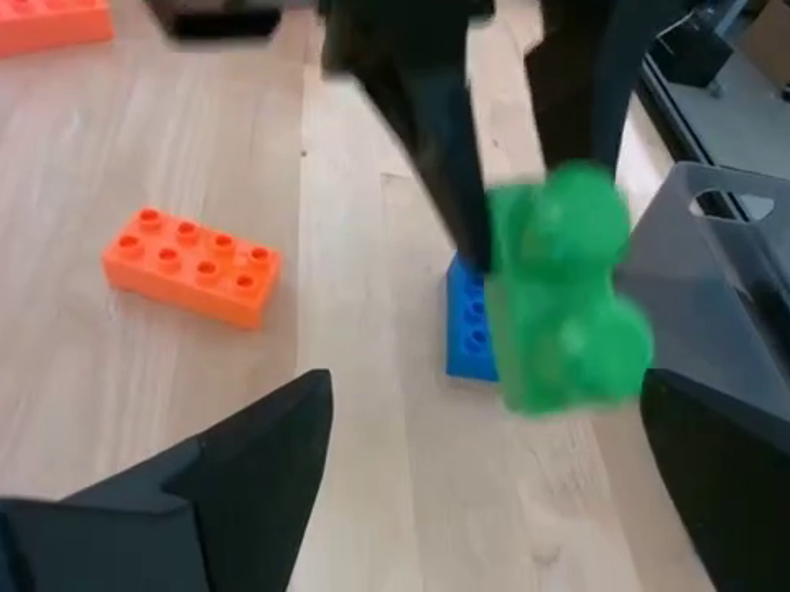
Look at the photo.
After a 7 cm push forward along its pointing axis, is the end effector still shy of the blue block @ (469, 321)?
yes
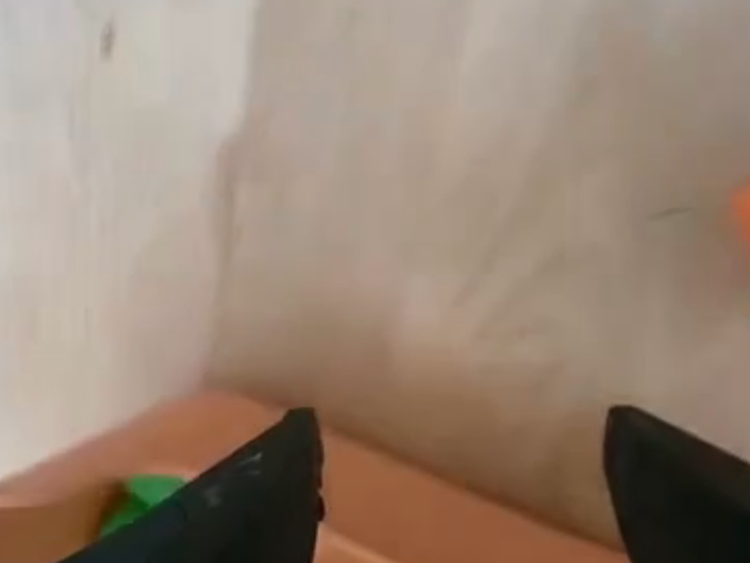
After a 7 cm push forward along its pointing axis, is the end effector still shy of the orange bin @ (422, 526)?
no
